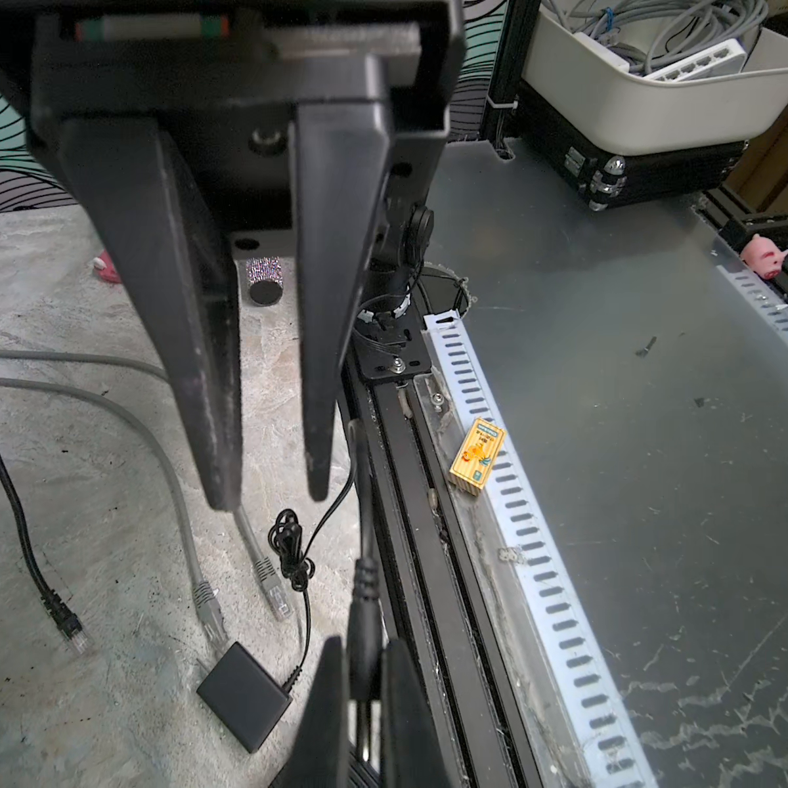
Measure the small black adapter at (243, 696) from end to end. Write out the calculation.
Actual size ≈ 5.0 cm
Edge pixels: (215, 665), (272, 728)
Size in the image = √((272 - 215)² + (728 - 665)²) = 85 px
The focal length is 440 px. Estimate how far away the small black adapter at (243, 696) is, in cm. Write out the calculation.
Distance = focal length × actual size / size in the image = 440 × 5.0 / 85 = 25.9 cm
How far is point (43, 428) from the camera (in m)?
0.399
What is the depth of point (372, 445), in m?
0.395
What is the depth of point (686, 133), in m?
0.506
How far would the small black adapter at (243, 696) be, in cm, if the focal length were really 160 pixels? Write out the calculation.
Distance = focal length × actual size / size in the image = 160 × 5.0 / 85 = 9.4 cm
